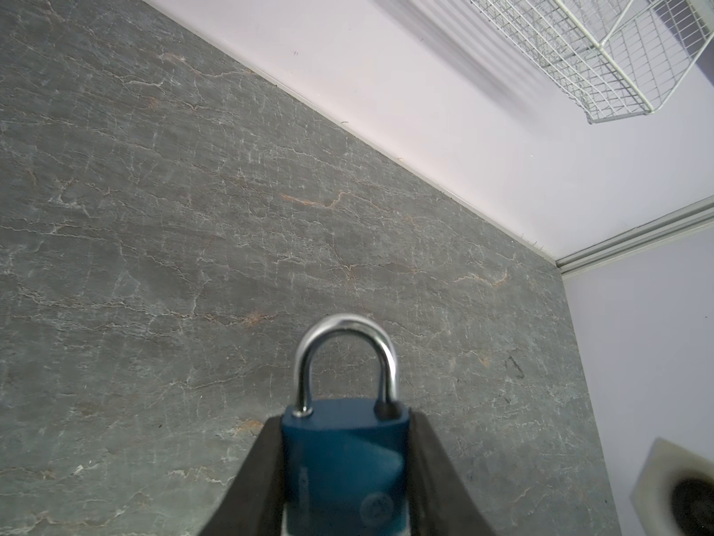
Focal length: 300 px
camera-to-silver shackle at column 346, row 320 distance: 89 mm
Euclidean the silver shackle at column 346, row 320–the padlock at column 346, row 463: 36 mm
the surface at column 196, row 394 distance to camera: 277 mm
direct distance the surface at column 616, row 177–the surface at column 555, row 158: 129 mm
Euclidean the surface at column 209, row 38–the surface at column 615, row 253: 921 mm
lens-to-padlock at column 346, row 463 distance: 81 mm
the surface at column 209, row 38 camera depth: 449 mm
